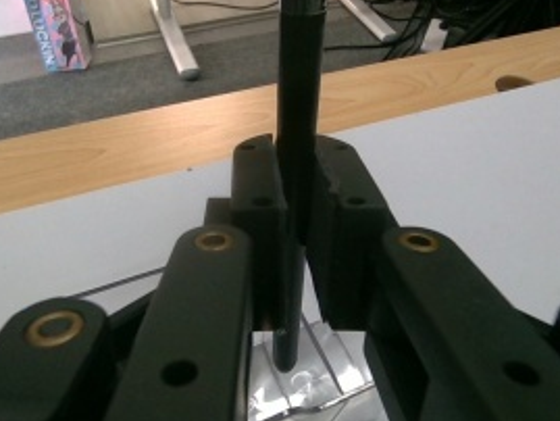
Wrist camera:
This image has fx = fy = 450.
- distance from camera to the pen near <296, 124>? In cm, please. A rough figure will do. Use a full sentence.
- The distance from the camera to the pen near <296, 124> is 10 cm.
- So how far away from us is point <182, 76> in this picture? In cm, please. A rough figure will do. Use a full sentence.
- The distance between the lens and point <182, 76> is 141 cm.
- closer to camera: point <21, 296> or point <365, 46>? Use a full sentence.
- Between point <21, 296> and point <365, 46>, the one that comes first in depth is point <21, 296>.
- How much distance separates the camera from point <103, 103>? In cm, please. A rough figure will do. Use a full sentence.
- Point <103, 103> is at a depth of 133 cm.
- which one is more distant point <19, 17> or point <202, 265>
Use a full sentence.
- Checking point <19, 17> against point <202, 265>, the farther from the camera turns out to be point <19, 17>.
